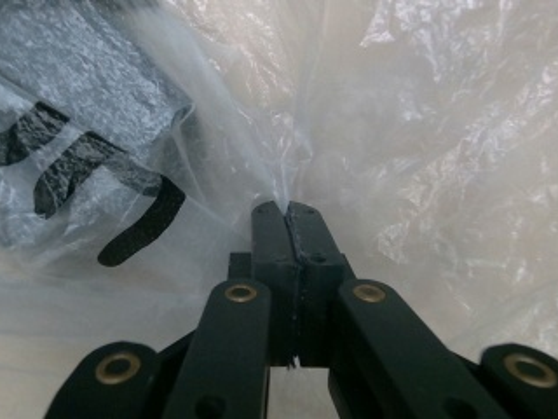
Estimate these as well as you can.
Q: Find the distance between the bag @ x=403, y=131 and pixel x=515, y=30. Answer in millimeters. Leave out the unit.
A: 63
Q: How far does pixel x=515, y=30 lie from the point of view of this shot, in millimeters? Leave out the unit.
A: 161
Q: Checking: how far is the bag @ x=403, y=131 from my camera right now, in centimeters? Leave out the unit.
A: 15.4
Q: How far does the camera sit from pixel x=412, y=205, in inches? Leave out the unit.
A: 6.2
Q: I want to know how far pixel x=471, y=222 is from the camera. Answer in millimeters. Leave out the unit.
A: 167
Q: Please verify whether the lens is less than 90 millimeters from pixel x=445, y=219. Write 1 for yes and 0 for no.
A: 0
